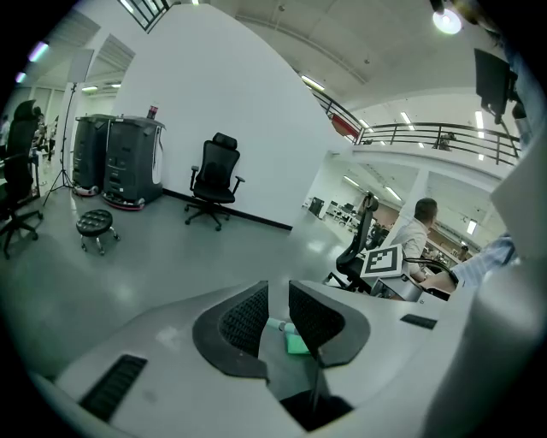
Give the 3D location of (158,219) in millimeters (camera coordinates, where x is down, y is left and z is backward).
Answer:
(8, 1416, -1245)

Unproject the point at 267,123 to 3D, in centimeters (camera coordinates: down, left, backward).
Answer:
(-147.4, 13.5, -173.2)

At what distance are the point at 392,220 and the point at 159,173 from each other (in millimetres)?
7934

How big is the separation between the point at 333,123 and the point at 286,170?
3121mm

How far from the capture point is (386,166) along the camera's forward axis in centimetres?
314.9

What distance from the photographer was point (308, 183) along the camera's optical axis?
234.5cm

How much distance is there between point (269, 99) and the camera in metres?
1.555

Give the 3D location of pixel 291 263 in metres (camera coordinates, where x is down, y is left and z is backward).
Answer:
(0.608, -0.216, -1.676)

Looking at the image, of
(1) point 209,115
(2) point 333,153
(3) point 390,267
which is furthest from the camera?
(2) point 333,153

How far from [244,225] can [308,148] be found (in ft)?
5.626

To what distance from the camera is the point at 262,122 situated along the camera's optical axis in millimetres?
1712

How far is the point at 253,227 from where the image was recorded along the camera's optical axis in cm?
216.8

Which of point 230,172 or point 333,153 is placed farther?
point 333,153

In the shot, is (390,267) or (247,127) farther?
(247,127)

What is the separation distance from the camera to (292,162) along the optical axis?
2.107 metres

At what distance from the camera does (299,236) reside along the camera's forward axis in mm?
2672

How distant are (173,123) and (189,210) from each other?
1362 mm

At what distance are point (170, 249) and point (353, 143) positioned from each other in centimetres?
567.9

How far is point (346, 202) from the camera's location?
6.064m

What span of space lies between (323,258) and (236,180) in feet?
6.650

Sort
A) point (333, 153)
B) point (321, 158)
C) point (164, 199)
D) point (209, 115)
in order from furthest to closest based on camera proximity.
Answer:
point (333, 153) > point (321, 158) > point (164, 199) > point (209, 115)

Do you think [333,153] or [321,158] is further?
[333,153]

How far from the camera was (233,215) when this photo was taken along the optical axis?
2.242m
